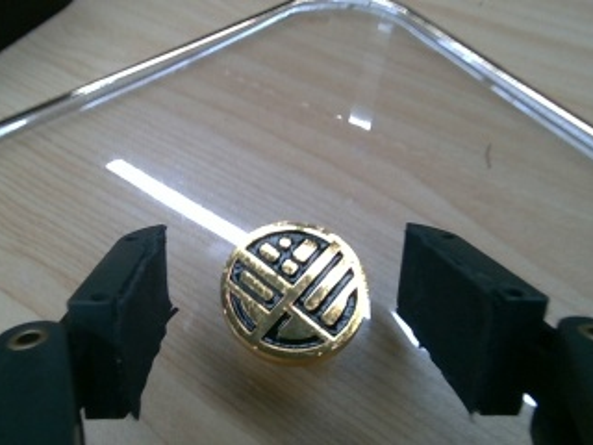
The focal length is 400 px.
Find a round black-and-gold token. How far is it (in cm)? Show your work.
Location: (295, 282)
Edge pixels: (295, 225), (295, 364)
Span in pixels = 364 − 225 = 139 px
True span ≈ 3.2 cm
Depth = focal length × true span ÷ span in pixels = 400 × 3.2 ÷ 139 = 9.2 cm
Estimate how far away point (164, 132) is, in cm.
15.8
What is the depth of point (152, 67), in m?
0.18
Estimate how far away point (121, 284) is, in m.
0.07
